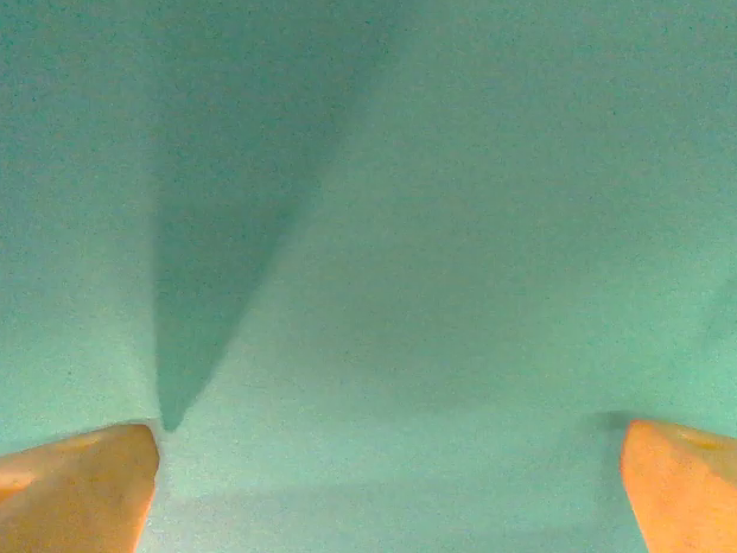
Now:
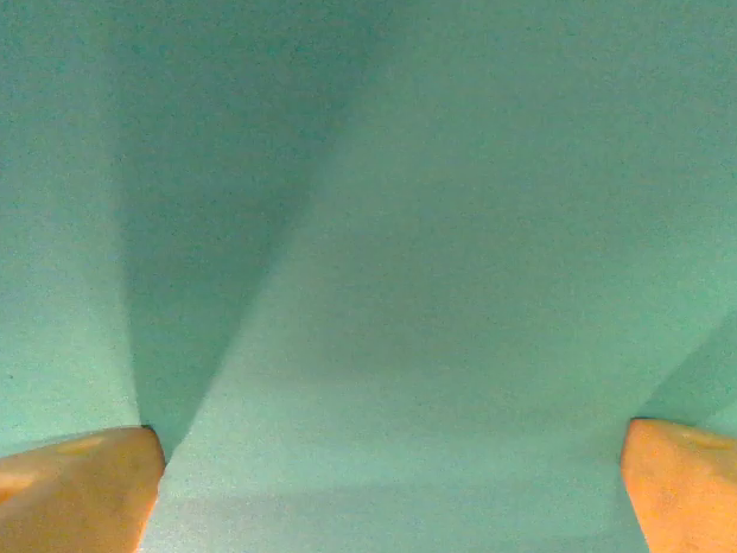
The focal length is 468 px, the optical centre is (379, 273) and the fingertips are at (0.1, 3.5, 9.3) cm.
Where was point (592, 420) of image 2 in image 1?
[586, 419]
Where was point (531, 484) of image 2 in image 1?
[526, 481]
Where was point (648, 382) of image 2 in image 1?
[640, 382]
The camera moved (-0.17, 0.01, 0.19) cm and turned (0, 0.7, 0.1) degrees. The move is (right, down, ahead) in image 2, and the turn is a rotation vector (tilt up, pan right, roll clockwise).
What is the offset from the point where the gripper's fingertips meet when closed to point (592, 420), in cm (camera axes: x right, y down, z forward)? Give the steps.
In image 1: (586, 419)
Lens distortion: small
Corrected for the turn = (586, 419) rotated by (0, -0.7, -0.1) degrees = (579, 418)
Parallax in x = 579 − 592 = -13 px
Pixels from centre = 579 − 379 = 200 px
Depth = (focal length × move right − pixels from centre × move ahead) / parallax = (468 × (-0.17) − 200 × 0.19) / (-13) = (-79.56 − 38) / (-13) = -117.56 / (-13) = 9.0 cm
Right of the camera = (x − centre x) × depth / focal length = (592 − 379) × 9.0 / 468 = 4.1 cm
Down from the camera = (y − centre y) × depth / focal length = (420 − 273) × 9.0 / 468 = 2.8 cm
From the fingertips = (right, down, depth) − fingertips = (4.1, 2.8, 9.0) − (0.1, 3.5, 9.3) = (4.0, -0.7, -0.3) cm
Between the fingers? maybe
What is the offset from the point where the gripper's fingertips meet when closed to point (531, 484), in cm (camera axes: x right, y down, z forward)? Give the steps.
In image 1: (526, 481)
Lens distortion: small, but there's too little parallax to triangulate reliably
Depth ≈ 9.8 cm
Right of the camera = (x − centre x) × depth / focal length = (531 − 379) × 9.8 / 468 = 3.2 cm
Down from the camera = (y − centre y) × depth / focal length = (484 − 273) × 9.8 / 468 = 4.4 cm
From the fingertips = (right, down, depth) − fingertips = (3.2, 4.4, 9.8) − (0.1, 3.5, 9.3) = (3.1, 0.9, 0.5) cm
Between the fingers? maybe
